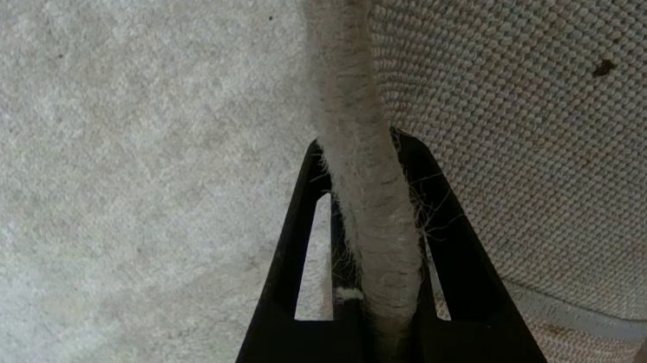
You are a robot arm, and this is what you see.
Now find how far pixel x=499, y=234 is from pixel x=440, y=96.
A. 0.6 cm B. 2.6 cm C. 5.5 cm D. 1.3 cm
C.
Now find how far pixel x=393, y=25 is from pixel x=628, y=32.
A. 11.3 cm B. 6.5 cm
B.
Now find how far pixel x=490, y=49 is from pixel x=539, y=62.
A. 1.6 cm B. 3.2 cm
A.
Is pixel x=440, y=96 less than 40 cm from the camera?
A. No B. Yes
B.
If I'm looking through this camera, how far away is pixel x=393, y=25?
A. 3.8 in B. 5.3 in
B.
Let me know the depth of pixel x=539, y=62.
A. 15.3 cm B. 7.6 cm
A.
